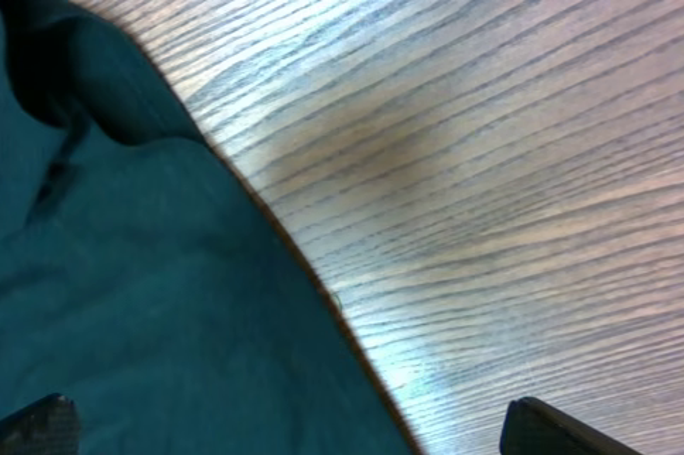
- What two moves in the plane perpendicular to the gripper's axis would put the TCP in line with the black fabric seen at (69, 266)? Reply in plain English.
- You'd move 12.7 cm to the left and 4.5 cm down.
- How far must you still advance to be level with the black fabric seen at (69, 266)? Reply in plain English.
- Something like 16.2 cm.
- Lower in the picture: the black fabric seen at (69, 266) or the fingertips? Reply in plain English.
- The fingertips are lower in the picture.
